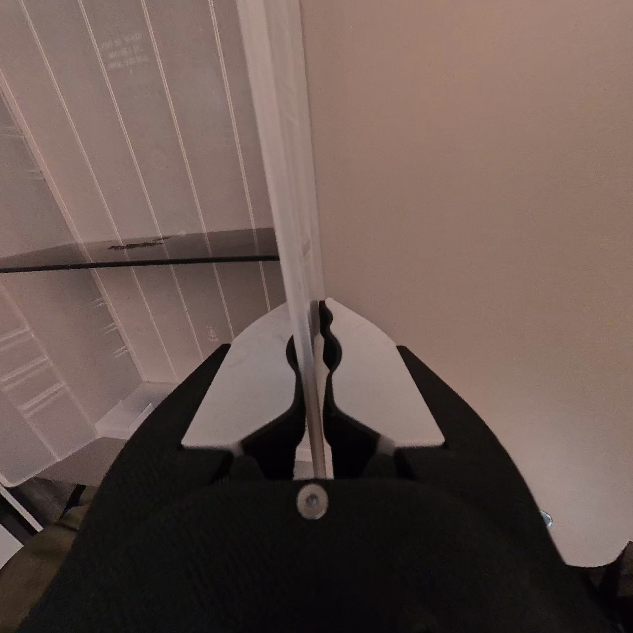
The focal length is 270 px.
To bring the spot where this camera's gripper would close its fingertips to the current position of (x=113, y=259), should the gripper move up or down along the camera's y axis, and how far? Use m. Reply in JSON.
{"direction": "up", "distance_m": 0.028}

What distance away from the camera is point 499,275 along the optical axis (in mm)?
154

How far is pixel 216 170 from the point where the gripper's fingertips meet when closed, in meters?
0.099

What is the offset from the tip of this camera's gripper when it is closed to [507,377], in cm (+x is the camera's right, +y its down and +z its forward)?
(13.2, 4.9, 3.7)

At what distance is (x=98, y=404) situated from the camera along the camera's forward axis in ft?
0.715

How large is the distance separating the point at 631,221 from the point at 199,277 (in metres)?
0.247

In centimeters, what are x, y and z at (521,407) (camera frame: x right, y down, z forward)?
(14.7, 6.6, 19.1)

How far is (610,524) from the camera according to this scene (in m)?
0.223

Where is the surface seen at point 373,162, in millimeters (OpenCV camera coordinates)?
(30, -82, 141)

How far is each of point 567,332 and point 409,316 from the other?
0.092 meters

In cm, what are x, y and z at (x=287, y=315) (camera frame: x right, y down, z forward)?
(-1.2, 0.0, 11.2)

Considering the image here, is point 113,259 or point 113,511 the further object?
point 113,259

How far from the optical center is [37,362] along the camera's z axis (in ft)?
0.590

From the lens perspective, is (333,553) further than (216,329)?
No

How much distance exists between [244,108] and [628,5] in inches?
6.37

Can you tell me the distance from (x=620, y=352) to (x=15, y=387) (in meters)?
0.377

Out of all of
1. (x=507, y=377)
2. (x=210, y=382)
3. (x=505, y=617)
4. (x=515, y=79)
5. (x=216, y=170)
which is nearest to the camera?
(x=505, y=617)

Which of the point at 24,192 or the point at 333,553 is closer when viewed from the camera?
the point at 333,553

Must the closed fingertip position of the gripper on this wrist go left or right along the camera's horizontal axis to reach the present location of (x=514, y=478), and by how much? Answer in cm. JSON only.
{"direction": "right", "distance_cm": 4.4}

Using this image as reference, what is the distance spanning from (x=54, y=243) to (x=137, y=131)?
0.334 feet

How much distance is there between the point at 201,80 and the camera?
0.137 meters

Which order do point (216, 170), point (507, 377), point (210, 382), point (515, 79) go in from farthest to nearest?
point (507, 377) > point (216, 170) > point (515, 79) > point (210, 382)

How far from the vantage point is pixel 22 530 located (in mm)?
1672

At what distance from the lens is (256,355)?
0.299 ft

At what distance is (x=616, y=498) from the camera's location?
0.688 feet

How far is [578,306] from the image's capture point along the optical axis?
153mm

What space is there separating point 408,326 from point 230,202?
0.140 metres
